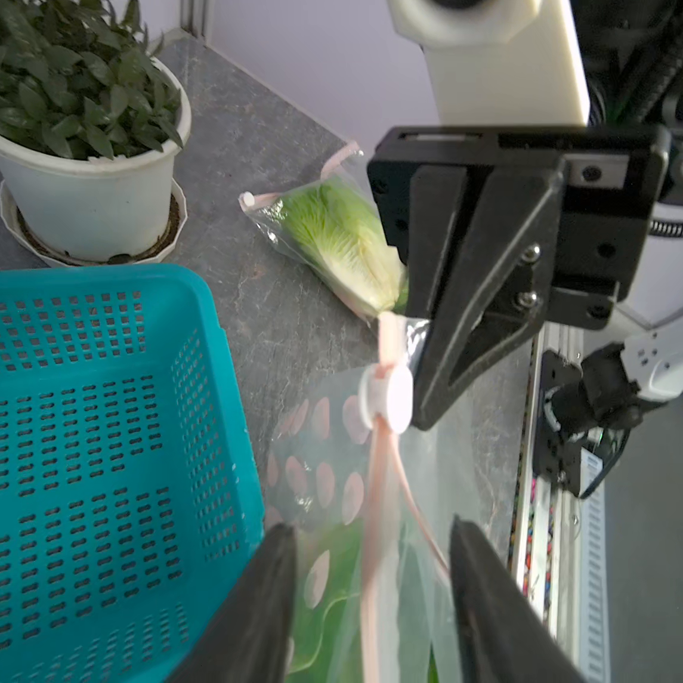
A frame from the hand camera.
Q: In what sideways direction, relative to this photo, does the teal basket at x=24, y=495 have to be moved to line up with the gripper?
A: Right
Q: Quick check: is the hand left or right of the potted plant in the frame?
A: Right
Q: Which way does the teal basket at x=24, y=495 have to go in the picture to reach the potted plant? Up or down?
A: Up
